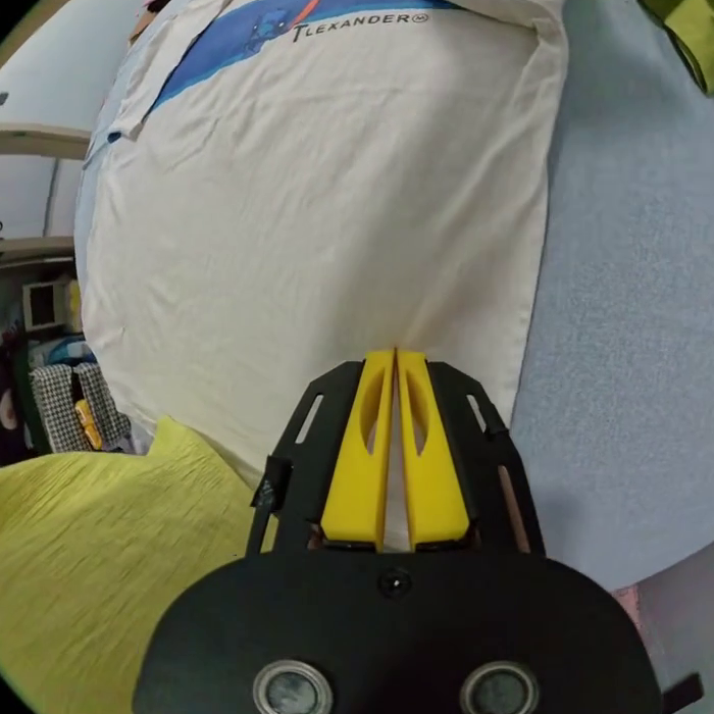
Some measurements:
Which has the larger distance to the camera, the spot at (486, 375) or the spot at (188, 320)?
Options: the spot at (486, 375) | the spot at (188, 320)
the spot at (188, 320)
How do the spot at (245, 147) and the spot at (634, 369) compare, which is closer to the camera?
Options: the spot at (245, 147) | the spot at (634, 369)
the spot at (634, 369)
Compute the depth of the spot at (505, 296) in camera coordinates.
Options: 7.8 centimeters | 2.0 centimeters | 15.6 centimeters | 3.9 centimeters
15.6 centimeters
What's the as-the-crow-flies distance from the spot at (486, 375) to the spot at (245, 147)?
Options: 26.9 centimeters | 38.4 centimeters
26.9 centimeters
